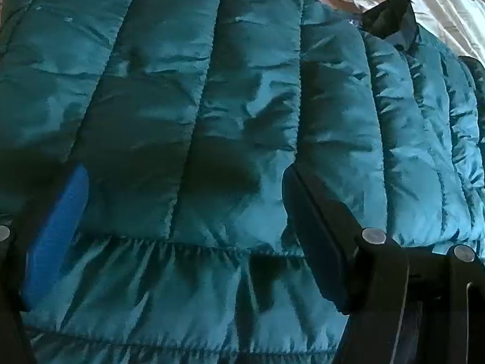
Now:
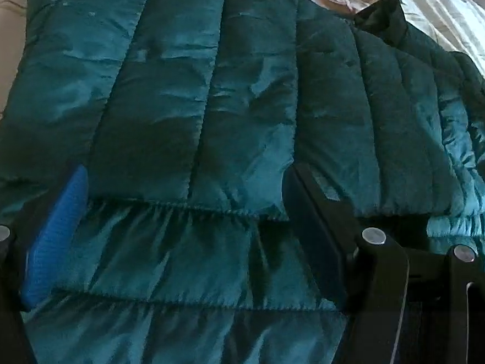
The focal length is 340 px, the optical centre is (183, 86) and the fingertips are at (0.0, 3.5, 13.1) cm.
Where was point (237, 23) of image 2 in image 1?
[233, 30]
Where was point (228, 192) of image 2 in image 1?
[215, 230]
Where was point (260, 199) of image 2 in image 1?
[252, 237]
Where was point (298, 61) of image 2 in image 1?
[301, 75]
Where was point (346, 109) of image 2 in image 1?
[354, 131]
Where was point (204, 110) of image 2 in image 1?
[191, 135]
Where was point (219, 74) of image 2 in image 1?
[211, 91]
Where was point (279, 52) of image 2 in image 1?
[280, 63]
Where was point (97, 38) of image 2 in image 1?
[72, 49]
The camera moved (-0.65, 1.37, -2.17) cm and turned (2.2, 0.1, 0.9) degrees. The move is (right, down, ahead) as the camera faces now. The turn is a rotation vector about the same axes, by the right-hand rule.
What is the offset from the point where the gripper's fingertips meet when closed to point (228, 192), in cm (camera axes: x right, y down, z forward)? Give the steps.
In image 1: (215, 230)
Lens distortion: too large to triangulate
Depth by eye ≈ 14.6 cm
Right of the camera ≈ 2.0 cm
Down from the camera ≈ 4.7 cm
From the fingertips = (right, down, depth) − fingertips = (2.0, 4.7, 14.6) − (0.0, 3.5, 13.1) = (2.0, 1.2, 1.5) cm
Would closing now pinch that exact spot? maybe
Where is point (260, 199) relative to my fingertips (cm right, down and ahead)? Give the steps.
In image 1: (252, 237)
Lens distortion: too large to triangulate
Depth by eye ≈ 14.6 cm
Right of the camera ≈ 3.5 cm
Down from the camera ≈ 5.2 cm
From the fingertips = (right, down, depth) − fingertips = (3.5, 5.2, 14.6) − (0.0, 3.5, 13.1) = (3.5, 1.7, 1.5) cm
Would closing now pinch that exact spot? no
